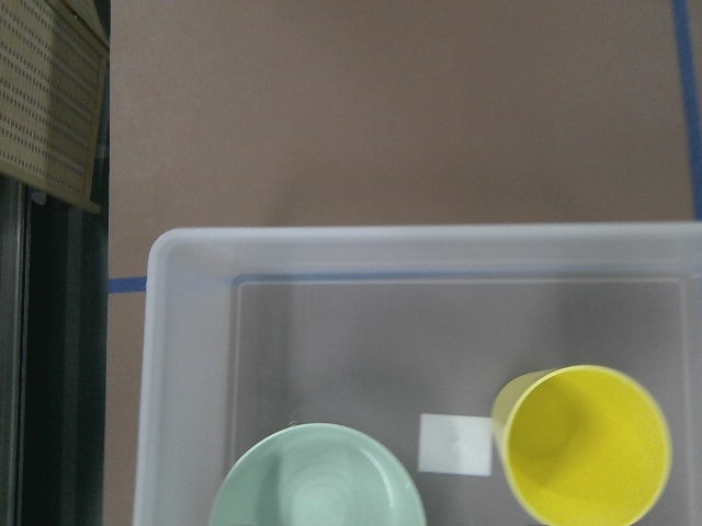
The camera sees pixel 610,183 at a depth of 385 mm.
The distance from the camera to pixel 215,153 is 390 mm.
Seen from the camera, pixel 240,342 lies at a depth of 361 mm.
Of pixel 608,477 and pixel 333,70, the camera is farther from pixel 333,70.
